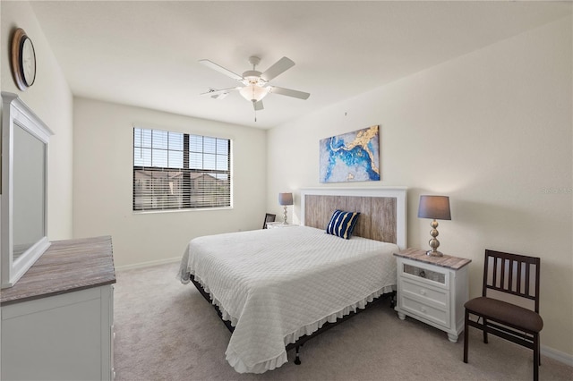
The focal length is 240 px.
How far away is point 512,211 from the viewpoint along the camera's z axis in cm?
220

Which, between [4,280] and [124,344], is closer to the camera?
[4,280]

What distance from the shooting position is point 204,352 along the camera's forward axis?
79.2 inches

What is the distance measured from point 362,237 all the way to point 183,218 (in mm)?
3262

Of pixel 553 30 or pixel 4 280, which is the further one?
pixel 553 30

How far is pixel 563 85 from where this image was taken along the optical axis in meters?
1.95

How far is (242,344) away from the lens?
1.62 metres

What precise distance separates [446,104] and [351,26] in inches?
56.4

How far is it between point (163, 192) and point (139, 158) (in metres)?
0.71

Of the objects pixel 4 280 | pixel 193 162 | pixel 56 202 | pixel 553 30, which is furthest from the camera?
pixel 193 162

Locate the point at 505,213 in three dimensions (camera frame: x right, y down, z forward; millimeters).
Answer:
(2051, 214, 2236)

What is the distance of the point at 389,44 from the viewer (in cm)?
227

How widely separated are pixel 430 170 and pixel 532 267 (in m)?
1.24

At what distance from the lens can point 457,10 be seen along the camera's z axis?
6.01ft

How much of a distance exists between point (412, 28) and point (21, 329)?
10.4 feet

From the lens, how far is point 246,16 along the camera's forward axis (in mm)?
1893

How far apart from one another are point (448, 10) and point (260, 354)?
2876 millimetres

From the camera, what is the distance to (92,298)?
124 cm

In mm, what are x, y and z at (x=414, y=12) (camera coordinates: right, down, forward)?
(1000, -1383, 1857)

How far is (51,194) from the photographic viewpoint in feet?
8.01

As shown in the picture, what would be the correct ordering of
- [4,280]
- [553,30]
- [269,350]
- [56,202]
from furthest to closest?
[56,202] > [553,30] > [269,350] > [4,280]

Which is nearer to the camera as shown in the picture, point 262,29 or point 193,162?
point 262,29

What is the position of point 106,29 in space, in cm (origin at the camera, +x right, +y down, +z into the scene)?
(-156, -140, 206)
